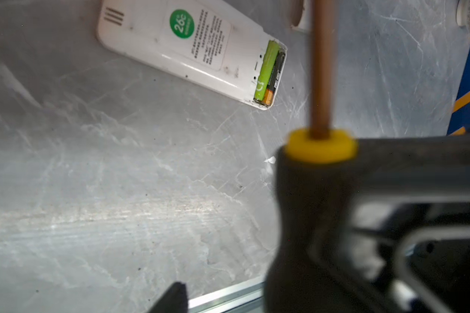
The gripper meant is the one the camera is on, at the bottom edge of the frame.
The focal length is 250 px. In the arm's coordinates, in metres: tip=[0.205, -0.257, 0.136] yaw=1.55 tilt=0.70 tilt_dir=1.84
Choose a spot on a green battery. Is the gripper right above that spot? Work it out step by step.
Green battery: at (273, 47)
Spot straight below the gripper: (161, 189)
Gap right in the picture ≈ 0.088 m
Gap up in the picture ≈ 0.095 m
Picture right, in the arm's axes = (cos(yaw), sin(yaw)) = (cos(1.55), sin(1.55)) = (0.021, 1.000)
Picture up, in the arm's axes = (-sin(yaw), cos(yaw)) = (-1.000, 0.021)
Move = gap right * picture right + gap up * picture up = 0.088 * (0.021, 1.000) + 0.095 * (-1.000, 0.021) = (-0.093, 0.090) m
New position = tip + move = (0.205, -0.257) + (-0.093, 0.090) = (0.112, -0.167) m
Length of the move = sqrt((-0.093)^2 + 0.090^2) = 0.129 m
Lined up (within 0.02 m)? 0.129 >= 0.02, so no
